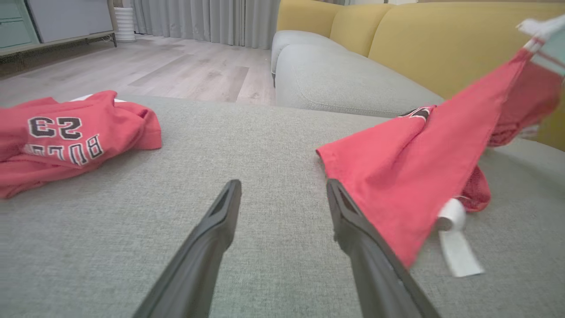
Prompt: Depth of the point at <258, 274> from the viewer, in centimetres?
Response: 14.2

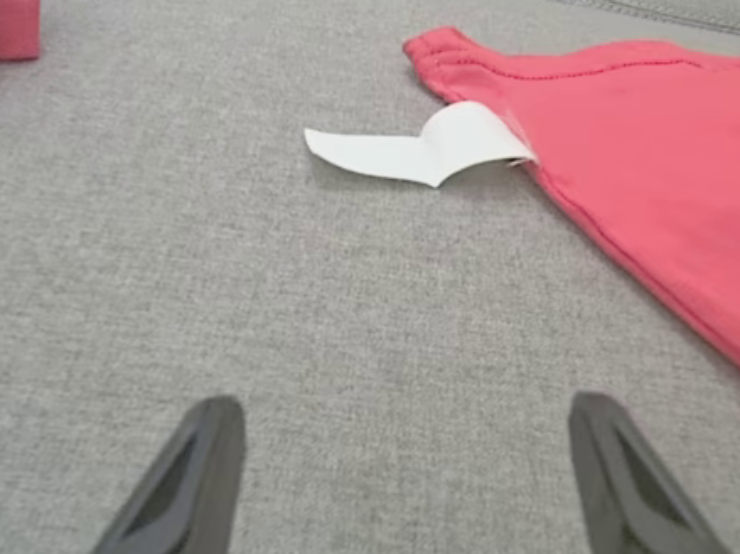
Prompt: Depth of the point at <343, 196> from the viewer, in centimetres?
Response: 21.9

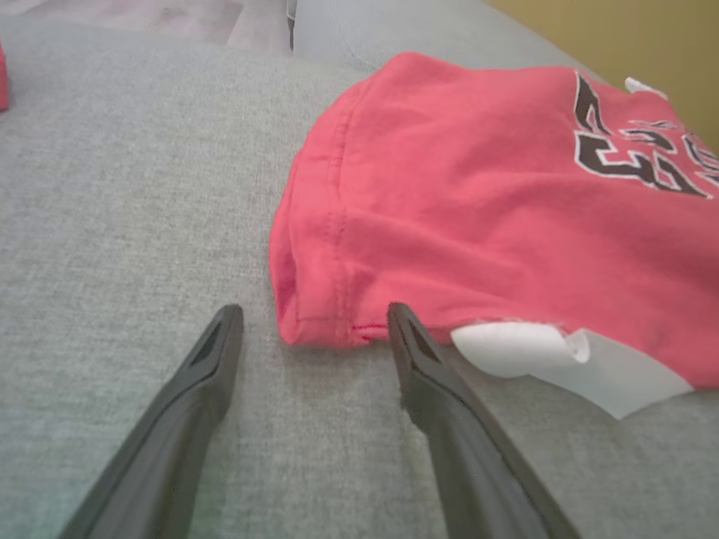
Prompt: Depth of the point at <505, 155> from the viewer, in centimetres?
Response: 18.1

